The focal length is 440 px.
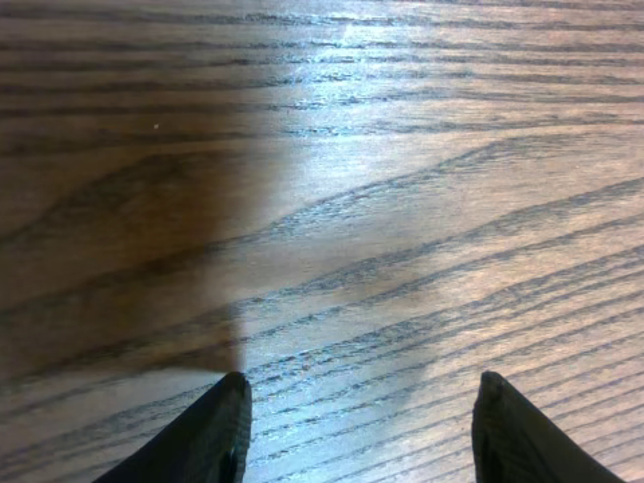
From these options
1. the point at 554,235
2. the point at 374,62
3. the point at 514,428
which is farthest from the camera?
the point at 554,235

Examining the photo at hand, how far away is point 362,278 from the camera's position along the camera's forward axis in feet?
0.353

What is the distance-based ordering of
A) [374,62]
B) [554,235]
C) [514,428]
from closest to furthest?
[514,428] < [374,62] < [554,235]

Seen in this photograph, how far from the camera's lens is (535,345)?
12.5 centimetres

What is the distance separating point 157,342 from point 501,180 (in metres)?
0.091

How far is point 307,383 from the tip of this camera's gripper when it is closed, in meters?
0.020

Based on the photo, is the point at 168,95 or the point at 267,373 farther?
the point at 267,373

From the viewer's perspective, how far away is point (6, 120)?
85 millimetres

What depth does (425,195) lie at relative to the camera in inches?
4.13

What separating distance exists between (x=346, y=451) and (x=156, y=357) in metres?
0.058

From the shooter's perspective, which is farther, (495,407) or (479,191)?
(479,191)

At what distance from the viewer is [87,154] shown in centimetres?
8.9

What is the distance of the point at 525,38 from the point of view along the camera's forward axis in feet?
0.324

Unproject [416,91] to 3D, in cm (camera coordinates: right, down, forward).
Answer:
(2.2, -3.4, 9.8)

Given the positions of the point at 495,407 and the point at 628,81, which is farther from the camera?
the point at 628,81

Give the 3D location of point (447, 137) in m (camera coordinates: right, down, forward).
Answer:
(0.030, -0.025, 0.102)

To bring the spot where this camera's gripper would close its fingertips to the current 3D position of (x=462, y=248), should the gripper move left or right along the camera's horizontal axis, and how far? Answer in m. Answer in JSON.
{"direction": "right", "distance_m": 0.030}

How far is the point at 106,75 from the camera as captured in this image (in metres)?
0.086

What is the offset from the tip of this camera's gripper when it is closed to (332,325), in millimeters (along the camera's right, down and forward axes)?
(-4, -13, 15)

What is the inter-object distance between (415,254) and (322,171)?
0.104ft

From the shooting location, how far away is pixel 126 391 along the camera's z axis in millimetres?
104

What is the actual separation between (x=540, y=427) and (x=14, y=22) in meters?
0.114

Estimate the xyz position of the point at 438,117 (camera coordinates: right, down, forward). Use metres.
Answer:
(0.027, -0.029, 0.100)

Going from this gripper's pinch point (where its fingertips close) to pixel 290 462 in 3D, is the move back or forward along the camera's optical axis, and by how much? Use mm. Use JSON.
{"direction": "forward", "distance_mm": 23}

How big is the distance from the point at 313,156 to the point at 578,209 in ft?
0.248

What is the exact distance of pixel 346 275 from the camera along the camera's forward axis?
0.107 meters
